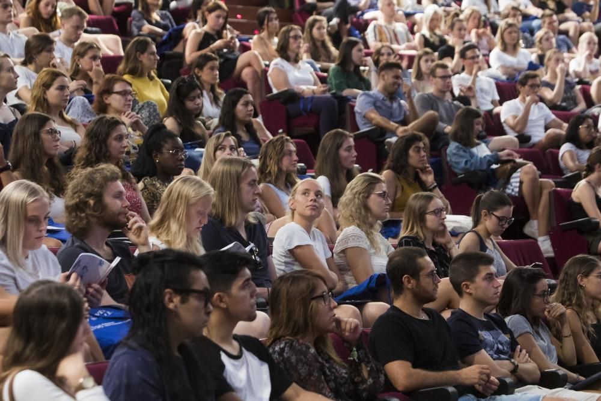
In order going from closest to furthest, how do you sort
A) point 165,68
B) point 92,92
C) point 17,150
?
point 17,150 < point 92,92 < point 165,68

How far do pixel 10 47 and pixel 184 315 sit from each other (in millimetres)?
5850

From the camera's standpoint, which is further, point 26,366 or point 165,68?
point 165,68

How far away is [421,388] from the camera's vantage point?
5.12 meters

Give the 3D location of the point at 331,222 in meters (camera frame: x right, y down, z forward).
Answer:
(0.14, 0.10, 7.28)

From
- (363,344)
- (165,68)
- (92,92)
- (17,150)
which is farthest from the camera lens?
(165,68)

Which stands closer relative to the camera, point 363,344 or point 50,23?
point 363,344

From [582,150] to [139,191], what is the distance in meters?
4.90

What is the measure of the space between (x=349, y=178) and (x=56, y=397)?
17.1 ft

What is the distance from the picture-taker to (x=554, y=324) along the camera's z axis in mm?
6778

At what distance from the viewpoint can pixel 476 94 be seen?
1239 centimetres

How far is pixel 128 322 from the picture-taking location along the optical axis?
465 centimetres

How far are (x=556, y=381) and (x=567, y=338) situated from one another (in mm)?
798

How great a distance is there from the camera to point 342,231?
22.0 feet

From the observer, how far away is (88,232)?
5005mm

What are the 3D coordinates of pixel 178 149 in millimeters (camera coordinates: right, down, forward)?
(-509, -211, 6802)

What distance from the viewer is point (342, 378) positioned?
4784 millimetres

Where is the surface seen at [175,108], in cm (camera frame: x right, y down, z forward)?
(-63, -47, 827)

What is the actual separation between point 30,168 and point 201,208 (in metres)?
1.13

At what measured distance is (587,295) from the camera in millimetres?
7017

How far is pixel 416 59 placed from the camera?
38.9ft

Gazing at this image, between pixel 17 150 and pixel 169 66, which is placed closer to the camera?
pixel 17 150

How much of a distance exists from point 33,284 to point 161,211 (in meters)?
2.17
